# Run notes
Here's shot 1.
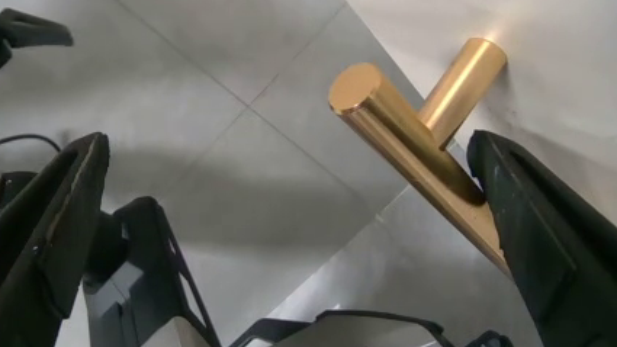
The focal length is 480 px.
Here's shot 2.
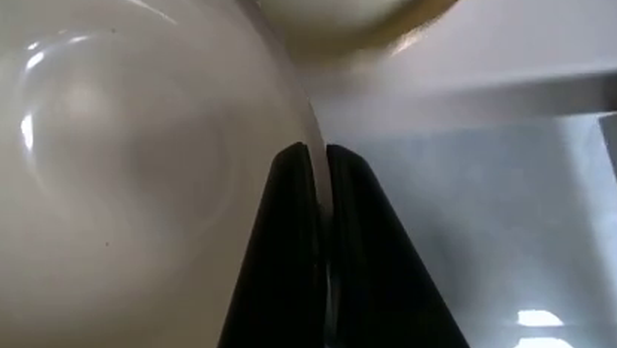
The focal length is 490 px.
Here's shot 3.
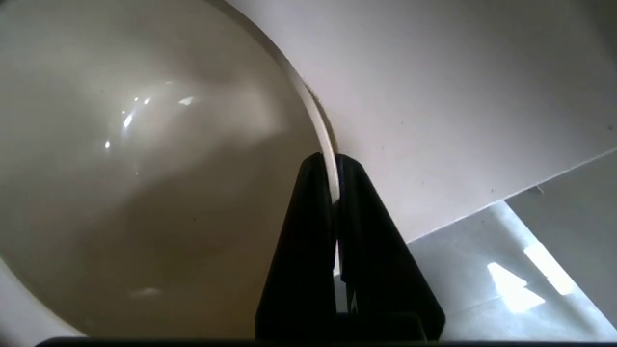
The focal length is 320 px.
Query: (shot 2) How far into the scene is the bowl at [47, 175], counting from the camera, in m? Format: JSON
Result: {"answer_m": 0.181}
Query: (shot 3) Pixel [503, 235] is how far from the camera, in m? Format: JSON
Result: {"answer_m": 0.532}
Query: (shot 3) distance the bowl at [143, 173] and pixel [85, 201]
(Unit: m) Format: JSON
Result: {"answer_m": 0.030}
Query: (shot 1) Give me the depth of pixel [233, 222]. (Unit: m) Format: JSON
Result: {"answer_m": 0.788}
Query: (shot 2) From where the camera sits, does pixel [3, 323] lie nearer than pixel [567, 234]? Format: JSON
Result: {"answer": true}
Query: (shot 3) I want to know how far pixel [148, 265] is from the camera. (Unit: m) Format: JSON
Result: {"answer_m": 0.165}
